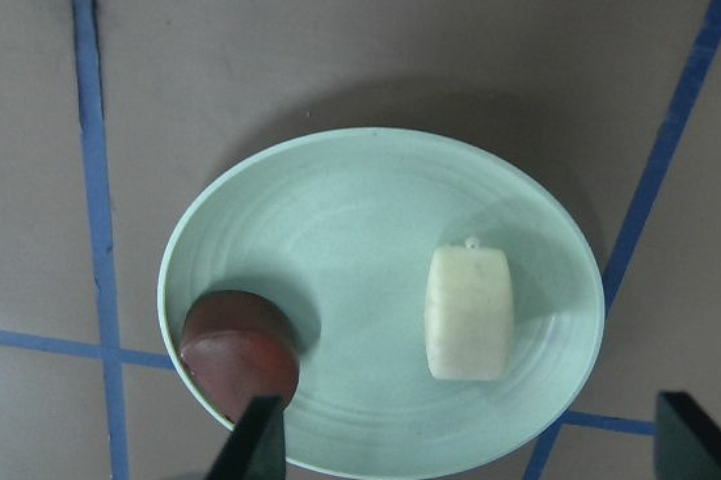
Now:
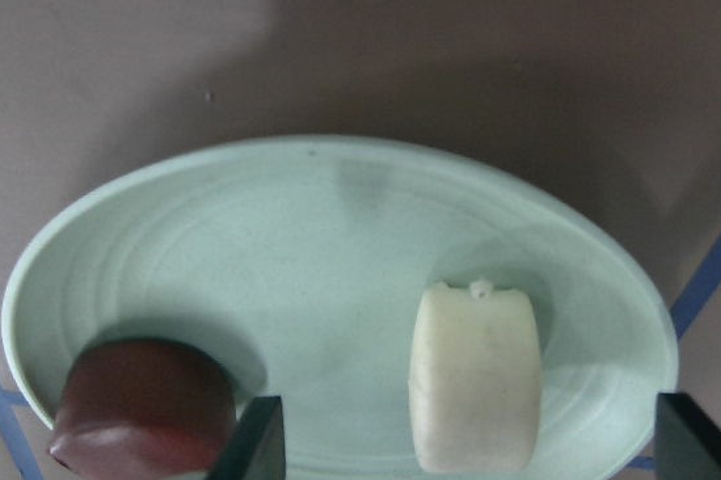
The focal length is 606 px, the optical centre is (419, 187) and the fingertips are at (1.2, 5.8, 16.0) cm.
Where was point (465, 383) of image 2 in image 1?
[463, 296]
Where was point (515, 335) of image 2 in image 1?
[495, 268]
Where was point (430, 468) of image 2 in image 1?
[438, 368]
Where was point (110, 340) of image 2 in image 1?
[216, 290]
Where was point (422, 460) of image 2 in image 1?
[433, 361]
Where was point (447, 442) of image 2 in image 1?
[451, 341]
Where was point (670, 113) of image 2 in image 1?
[585, 124]
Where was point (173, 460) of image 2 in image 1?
[262, 367]
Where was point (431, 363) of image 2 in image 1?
[440, 284]
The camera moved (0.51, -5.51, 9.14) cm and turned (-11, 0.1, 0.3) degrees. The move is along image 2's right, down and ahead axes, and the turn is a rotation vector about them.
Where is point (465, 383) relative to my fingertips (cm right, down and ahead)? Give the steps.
Same point in image 1: (463, 296)
Lens distortion: small
Without the rotation = (463, 296) rotated by (11, -0.1, -0.3) degrees = (462, 178)
Disparity in y = 178 − 383 = -205 px
Pixels from centre = 178 − 187 = -9 px
Depth = (focal length × move down − pixels from centre × move ahead) ÷ disparity = (606 × (-5.51) − (-9) × 9.14) ÷ (-205) = (-3339.06 − (-82.26)) ÷ (-205) = -3256.8 ÷ (-205) = 15.9 cm
Right of the camera = (x − centre x) × depth ÷ focal length = (465 − 419) × 15.9 ÷ 606 = 1.2 cm
Down from the camera = (y − centre y) × depth ÷ focal length = (383 − 187) × 15.9 ÷ 606 = 5.1 cm
Offset = (right, down, depth) − fingertips = (1.2, 5.1, 15.9) − (1.2, 5.8, 16.0) = (0.0, -0.7, -0.1) cm
If I closed now, would that point be between the fingertips? yes
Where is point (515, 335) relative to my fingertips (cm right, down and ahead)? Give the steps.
Same point in image 1: (495, 268)
Lens distortion: small
Without the rotation = (495, 268) rotated by (11, -0.1, -0.3) degrees = (494, 151)
Disparity in y = 151 − 335 = -184 px
Pixels from centre = 151 − 187 = -36 px
Depth = (focal length × move down − pixels from centre × move ahead) ÷ disparity = (606 × (-5.51) − (-36) × 9.14) ÷ (-184) = (-3339.06 − (-329.04)) ÷ (-184) = -3010.02 ÷ (-184) = 16.4 cm
Right of the camera = (x − centre x) × depth ÷ focal length = (515 − 419) × 16.4 ÷ 606 = 2.6 cm
Down from the camera = (y − centre y) × depth ÷ focal length = (335 − 187) × 16.4 ÷ 606 = 4.0 cm
Offset = (right, down, depth) − fingertips = (2.6, 4.0, 16.4) − (1.2, 5.8, 16.0) = (1.4, -1.8, 0.4) cm
If I closed now, would that point be between the fingertips? no
